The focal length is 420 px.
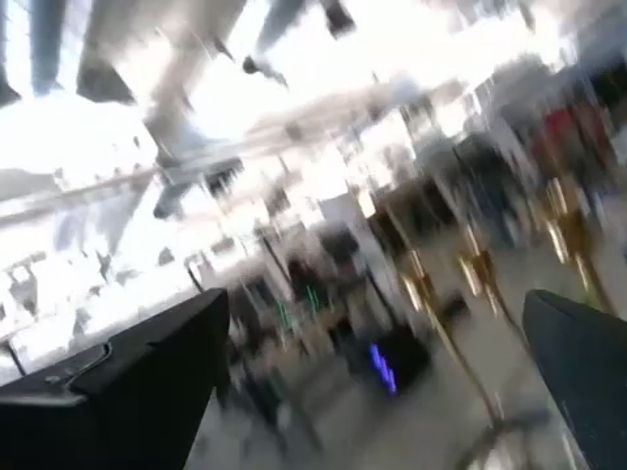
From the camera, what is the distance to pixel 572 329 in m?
0.082

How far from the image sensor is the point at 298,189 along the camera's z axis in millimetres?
3859

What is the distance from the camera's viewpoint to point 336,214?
3.716 meters

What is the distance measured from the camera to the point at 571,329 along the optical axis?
82mm

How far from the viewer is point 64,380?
2.48 inches

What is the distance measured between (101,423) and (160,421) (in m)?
0.014

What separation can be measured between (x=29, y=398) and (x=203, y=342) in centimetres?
3.7

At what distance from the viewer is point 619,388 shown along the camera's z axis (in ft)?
0.226

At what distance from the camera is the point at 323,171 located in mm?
3818

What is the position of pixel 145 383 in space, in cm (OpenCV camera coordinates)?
(-2.5, 2.2, 6.6)

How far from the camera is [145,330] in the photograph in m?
0.079

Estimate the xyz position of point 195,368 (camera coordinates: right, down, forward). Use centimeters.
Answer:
(-2.2, 2.5, 8.0)

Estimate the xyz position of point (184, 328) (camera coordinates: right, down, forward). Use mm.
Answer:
(-24, 17, 81)

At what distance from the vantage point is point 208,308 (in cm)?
9.1
